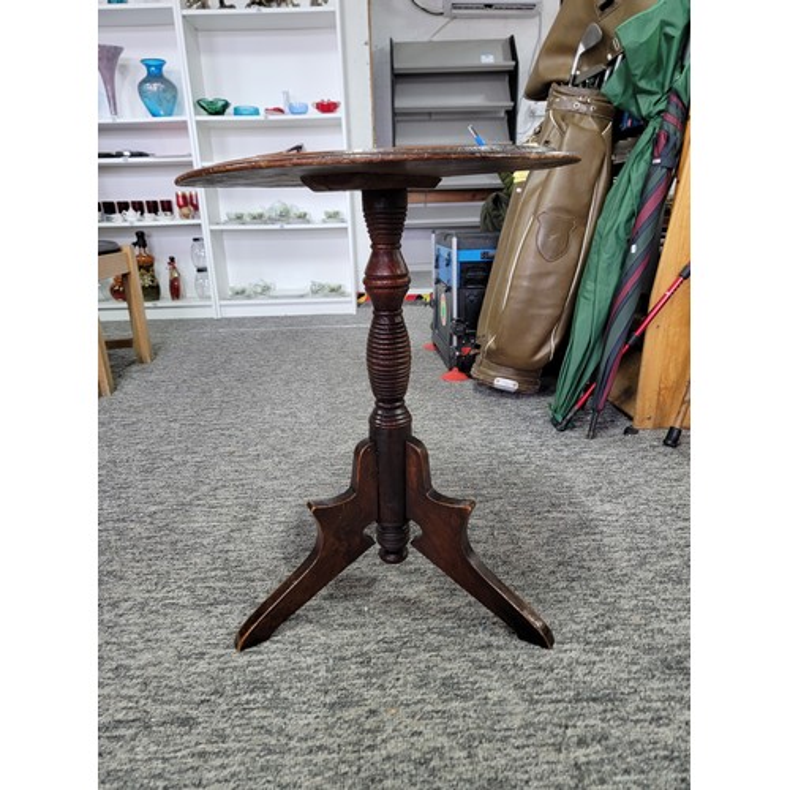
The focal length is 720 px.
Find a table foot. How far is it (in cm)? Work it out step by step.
Pixel: (460, 552)
Endpoints: (406, 441), (541, 647)
Apparent size = √((541 - 406)² + (647 - 441)²) = 246 px
Physical size ≈ 39.2 cm
Depth = focal length × physical size / apparent size = 720 × 39.2 / 246 = 114.7 cm
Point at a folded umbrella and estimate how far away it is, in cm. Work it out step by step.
Pixel: (642, 250)
Endpoints: (591, 436), (677, 92)
Apparent size = √((677 - 591)² + (436 - 92)²) = 355 px
Physical size ≈ 81.2 cm
Depth = focal length × physical size / apparent size = 720 × 81.2 / 355 = 164.7 cm
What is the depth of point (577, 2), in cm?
174.5
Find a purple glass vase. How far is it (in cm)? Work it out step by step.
Pixel: (109, 73)
Endpoints: (108, 45), (114, 117)
Apparent size = √((114 - 108)² + (117 - 45)²) = 72 px
Physical size ≈ 30.0 cm
Depth = focal length × physical size / apparent size = 720 × 30.0 / 72 = 300.0 cm
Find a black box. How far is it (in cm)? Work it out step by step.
Pixel: (458, 291)
Endpoints: (451, 368), (466, 231)
Apparent size = √((466 - 451)² + (368 - 231)²) = 138 px
Physical size ≈ 41.5 cm
Depth = focal length × physical size / apparent size = 720 × 41.5 / 138 = 216.5 cm
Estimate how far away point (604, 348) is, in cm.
172.3
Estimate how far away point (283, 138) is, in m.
3.247
